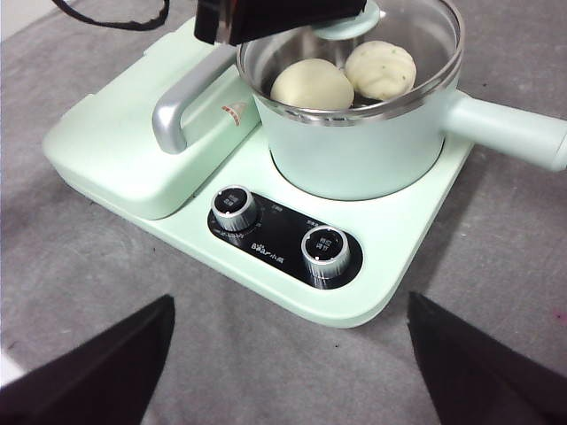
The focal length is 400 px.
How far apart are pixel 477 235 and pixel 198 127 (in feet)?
0.843

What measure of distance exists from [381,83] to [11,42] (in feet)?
2.413

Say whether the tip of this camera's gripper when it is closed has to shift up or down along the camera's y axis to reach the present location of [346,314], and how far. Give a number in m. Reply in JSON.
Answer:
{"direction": "down", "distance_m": 0.038}

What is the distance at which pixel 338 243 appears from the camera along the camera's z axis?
27.4 cm

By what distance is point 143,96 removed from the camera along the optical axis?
0.393m

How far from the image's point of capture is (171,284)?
36.2 centimetres

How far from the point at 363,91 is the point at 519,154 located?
0.122 m

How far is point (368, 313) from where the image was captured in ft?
0.869

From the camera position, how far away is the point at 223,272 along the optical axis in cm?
31.4

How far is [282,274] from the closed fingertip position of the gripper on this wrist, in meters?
0.164

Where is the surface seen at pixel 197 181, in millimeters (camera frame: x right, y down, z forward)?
(-80, -26, 344)

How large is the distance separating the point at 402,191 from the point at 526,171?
0.145 m

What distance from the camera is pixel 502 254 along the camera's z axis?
0.329 metres

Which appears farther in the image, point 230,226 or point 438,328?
point 230,226

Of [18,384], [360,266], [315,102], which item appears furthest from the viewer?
[315,102]

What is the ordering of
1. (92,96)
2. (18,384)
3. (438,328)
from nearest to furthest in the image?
(18,384) < (438,328) < (92,96)

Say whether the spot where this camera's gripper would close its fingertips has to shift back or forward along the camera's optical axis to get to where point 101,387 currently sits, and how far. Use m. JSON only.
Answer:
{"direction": "back", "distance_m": 0.040}

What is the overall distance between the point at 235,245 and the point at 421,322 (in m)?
0.214

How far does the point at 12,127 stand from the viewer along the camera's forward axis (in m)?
0.554

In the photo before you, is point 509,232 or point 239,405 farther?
point 509,232

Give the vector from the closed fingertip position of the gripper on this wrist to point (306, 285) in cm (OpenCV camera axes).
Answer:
(1.0, 2.2, 15.5)

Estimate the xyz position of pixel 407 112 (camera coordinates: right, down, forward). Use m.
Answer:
(0.074, -0.062, 0.253)

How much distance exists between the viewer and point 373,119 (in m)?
0.251

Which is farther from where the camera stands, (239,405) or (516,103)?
(516,103)

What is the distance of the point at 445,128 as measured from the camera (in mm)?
282

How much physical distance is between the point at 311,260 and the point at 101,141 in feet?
0.746

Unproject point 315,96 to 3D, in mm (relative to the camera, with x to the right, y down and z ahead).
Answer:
(19, -88, 304)
